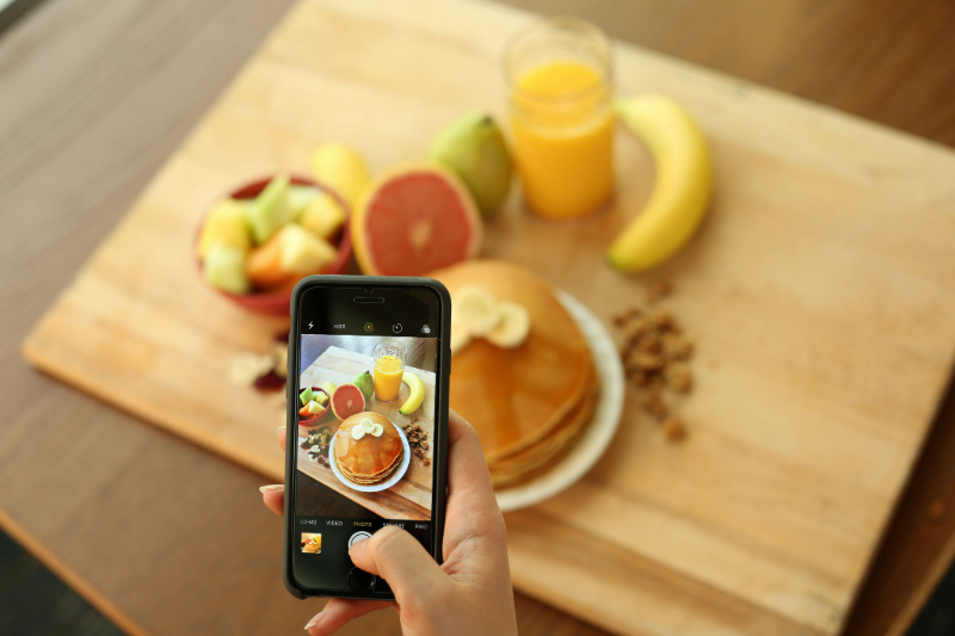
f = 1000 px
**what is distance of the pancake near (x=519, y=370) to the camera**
About 62.5 cm.

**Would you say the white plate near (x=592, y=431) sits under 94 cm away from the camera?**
Yes.

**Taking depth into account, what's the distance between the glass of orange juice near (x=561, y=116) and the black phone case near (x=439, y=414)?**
About 29.9 cm.

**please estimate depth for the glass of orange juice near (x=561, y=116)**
About 69.6 cm.

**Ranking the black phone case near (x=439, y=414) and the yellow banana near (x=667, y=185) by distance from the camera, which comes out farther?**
The yellow banana.

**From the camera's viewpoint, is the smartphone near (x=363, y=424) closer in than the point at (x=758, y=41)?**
Yes.

